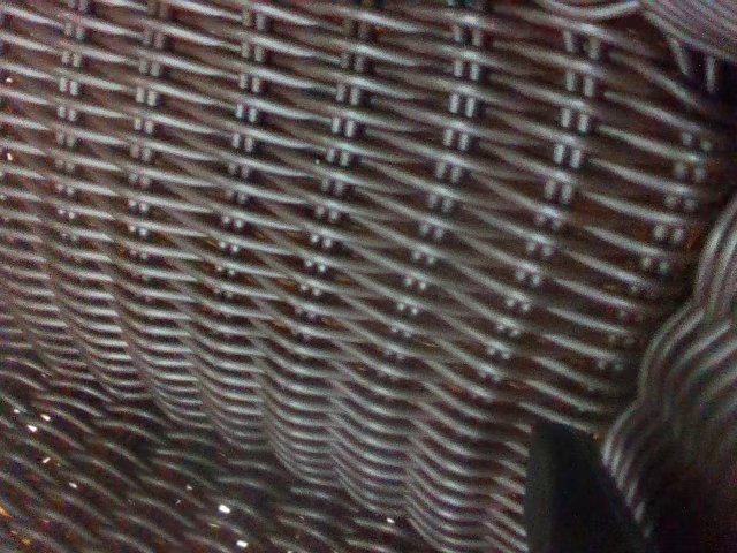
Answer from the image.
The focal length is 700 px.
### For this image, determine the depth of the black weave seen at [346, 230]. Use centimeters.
17.3

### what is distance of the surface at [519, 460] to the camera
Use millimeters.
178

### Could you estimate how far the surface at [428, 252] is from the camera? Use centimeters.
16.9

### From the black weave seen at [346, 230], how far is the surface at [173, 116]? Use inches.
2.0

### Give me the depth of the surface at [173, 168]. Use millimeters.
183

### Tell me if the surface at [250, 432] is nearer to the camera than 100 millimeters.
no

